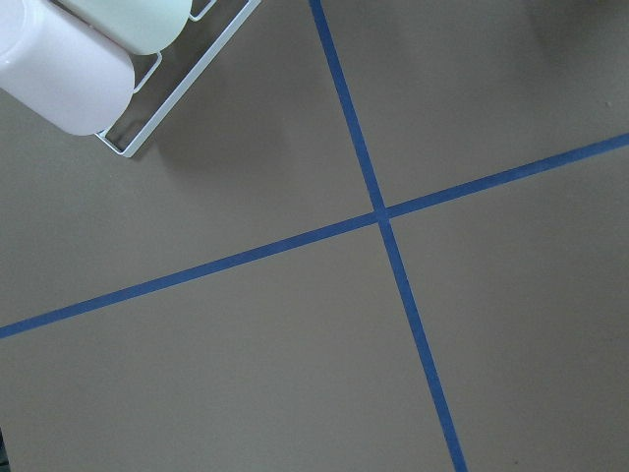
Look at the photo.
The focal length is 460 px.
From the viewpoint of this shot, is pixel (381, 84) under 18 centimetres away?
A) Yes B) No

B)

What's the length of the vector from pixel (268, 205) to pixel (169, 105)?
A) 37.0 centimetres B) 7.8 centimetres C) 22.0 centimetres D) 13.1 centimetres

D)

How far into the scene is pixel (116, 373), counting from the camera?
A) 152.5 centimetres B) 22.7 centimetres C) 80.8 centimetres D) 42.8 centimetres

D)

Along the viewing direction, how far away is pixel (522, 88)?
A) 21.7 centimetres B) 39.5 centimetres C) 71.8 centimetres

B)

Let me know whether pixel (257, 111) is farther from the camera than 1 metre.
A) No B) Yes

A)

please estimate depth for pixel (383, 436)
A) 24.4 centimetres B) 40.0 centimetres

B)

